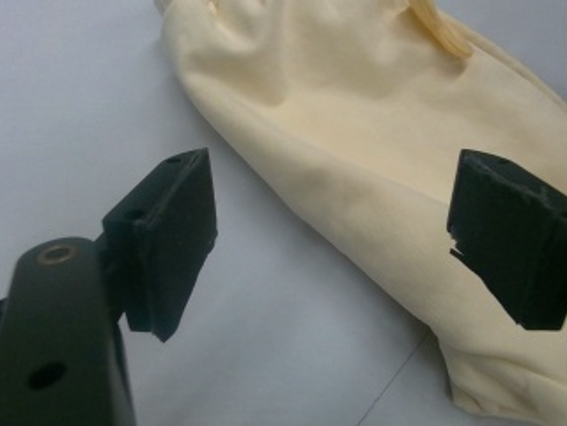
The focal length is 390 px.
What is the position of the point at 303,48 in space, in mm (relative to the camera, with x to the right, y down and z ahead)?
(10, -79, 184)

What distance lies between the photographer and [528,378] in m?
0.124

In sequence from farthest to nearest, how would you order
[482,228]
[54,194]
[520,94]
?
[520,94]
[54,194]
[482,228]

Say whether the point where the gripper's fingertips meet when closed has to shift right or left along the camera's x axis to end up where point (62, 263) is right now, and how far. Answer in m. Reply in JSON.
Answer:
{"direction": "left", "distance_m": 0.052}

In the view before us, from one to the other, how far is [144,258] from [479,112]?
18.6cm

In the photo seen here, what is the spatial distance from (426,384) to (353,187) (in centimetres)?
8.8

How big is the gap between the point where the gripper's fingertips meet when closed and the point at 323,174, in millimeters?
49

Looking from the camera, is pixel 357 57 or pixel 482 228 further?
pixel 357 57

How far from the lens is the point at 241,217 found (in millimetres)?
180

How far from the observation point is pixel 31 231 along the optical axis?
16.1 centimetres

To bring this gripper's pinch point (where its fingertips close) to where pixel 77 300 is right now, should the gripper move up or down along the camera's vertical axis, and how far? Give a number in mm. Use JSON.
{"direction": "down", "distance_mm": 19}

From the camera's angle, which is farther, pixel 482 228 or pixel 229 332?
pixel 229 332

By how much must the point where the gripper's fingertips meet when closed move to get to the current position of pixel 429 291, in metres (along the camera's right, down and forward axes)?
(0.044, 0.034, 0.035)

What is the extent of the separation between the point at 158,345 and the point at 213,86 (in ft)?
0.374

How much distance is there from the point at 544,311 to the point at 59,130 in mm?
202

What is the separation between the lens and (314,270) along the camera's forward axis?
0.174 meters

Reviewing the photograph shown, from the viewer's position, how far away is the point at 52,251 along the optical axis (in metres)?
0.078

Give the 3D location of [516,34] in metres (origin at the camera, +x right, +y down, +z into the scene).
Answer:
(0.180, -0.137, 0.284)

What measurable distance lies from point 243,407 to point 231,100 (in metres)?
0.127

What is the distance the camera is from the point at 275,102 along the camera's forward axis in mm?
186

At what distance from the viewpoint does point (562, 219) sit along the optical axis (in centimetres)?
7.1

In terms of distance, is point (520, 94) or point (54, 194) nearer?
point (54, 194)

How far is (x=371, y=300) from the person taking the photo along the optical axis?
17.1cm

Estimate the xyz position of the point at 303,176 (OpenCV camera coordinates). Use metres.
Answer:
(0.009, -0.015, 0.158)

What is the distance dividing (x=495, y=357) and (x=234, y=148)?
0.136 meters

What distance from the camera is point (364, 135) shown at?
0.620 ft

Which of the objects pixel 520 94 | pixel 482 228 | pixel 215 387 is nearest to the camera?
pixel 482 228
